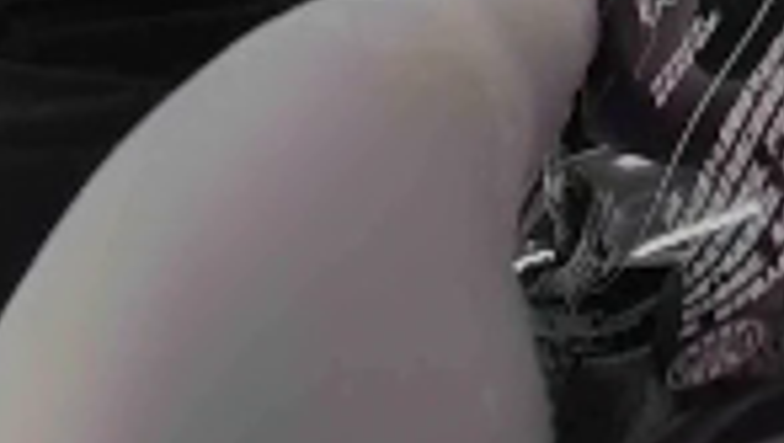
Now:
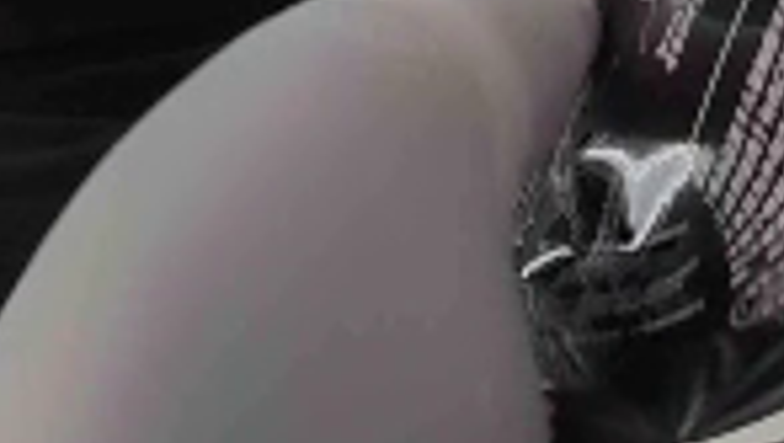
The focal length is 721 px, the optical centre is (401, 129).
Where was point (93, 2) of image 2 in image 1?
out of view
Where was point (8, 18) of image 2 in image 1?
out of view
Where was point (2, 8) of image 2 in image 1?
out of view
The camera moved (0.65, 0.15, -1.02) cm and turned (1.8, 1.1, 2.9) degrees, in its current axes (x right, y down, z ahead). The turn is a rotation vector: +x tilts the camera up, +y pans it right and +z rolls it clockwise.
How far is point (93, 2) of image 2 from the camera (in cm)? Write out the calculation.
In image 1: out of view, so can't triangulate
Depth ≈ 132.8 cm
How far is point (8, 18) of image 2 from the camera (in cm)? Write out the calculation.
In image 1: out of view, so can't triangulate
Depth ≈ 137.2 cm
